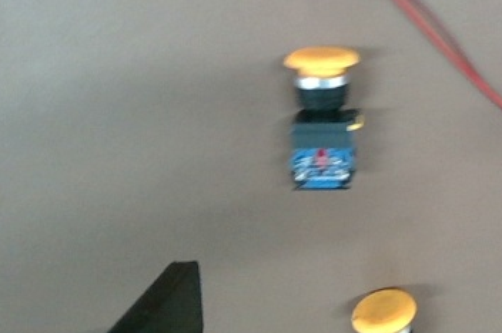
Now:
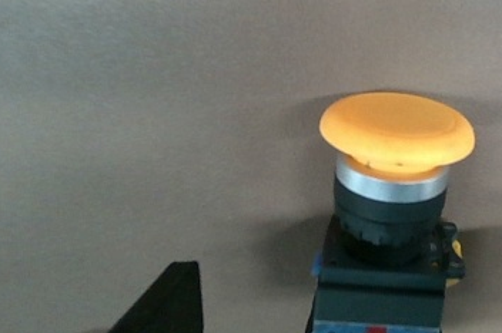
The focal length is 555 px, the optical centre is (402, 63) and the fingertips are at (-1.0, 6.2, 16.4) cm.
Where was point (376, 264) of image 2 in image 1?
[318, 119]
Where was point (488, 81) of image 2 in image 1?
[364, 38]
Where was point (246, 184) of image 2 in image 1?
[253, 101]
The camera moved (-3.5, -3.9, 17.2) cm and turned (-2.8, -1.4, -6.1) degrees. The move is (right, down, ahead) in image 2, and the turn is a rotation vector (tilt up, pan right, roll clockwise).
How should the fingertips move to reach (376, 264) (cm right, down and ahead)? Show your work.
In image 1: (318, 119)
Lens distortion: small
With the camera's turn undone = (318, 119) rotated by (2.8, 1.4, 6.1) degrees = (328, 83)
Parallax in y = 83 - 264 = -181 px
Pixels from centre = 83 - 63 = 20 px
Depth = (focal length * move down - pixels from centre * move ahead) / parallax = (555 * (-3.9) - 20 * 17.2) / (-181) = (-2164.5 - 344) / (-181) = -2508.5 / (-181) = 13.9 cm
Right of the camera = (x - centre x) * depth / focal length = (376 - 402) * 13.9 / 555 = -0.7 cm
Down from the camera = (y - centre y) * depth / focal length = (264 - 63) * 13.9 / 555 = 5.0 cm
Offset = (right, down, depth) - fingertips = (-0.7, 5.0, 13.9) - (-1.0, 6.2, 16.4) = (0.3, -1.2, -2.5) cm
Between the fingers? maybe
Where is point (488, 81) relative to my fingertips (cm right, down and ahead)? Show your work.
In image 1: (364, 38)
Lens distortion: small
With the camera's turn undone = (364, 38) rotated by (2.8, 1.4, 6.1) degrees = (382, 8)
Parallax in x = 382 - 488 = -106 px
Pixels from centre = 382 - 402 = -20 px
Depth = (focal length * move right - pixels from centre * move ahead) / parallax = (555 * (-3.5) - (-20) * 17.2) / (-106) = (-1942.5 - (-344)) / (-106) = -1598.5 / (-106) = 15.1 cm
Right of the camera = (x - centre x) * depth / focal length = (488 - 402) * 15.1 / 555 = 2.3 cm
Down from the camera = (y - centre y) * depth / focal length = (81 - 63) * 15.1 / 555 = 0.5 cm
Offset = (right, down, depth) - fingertips = (2.3, 0.5, 15.1) - (-1.0, 6.2, 16.4) = (3.3, -5.7, -1.3) cm
Between the fingers? no
